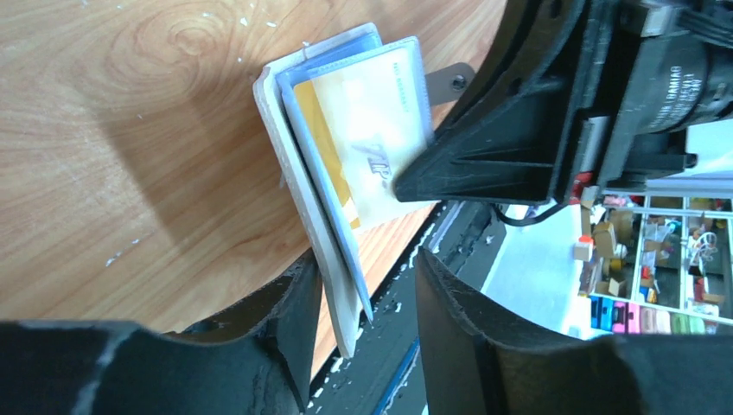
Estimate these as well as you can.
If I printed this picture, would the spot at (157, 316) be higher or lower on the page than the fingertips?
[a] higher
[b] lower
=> b
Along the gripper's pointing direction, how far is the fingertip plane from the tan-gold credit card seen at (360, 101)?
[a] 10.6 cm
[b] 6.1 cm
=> b
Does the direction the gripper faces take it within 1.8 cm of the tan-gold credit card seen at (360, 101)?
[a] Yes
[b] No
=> b
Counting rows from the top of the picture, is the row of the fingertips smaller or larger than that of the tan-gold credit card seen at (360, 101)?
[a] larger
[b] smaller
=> a
